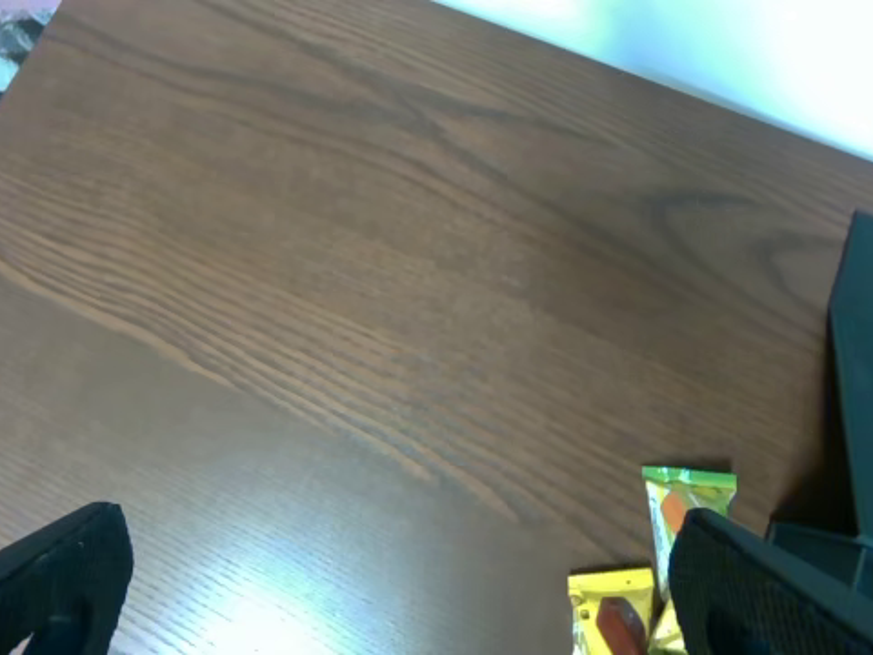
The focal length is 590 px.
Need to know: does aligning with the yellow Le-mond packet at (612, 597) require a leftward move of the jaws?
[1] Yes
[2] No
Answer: 2
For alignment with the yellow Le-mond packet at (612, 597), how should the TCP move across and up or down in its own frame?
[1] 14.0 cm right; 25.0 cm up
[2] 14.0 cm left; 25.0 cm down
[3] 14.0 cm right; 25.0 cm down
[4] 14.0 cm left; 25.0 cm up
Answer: 3
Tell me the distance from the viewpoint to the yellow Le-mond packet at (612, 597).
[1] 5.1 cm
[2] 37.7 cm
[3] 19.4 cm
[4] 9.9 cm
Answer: 2
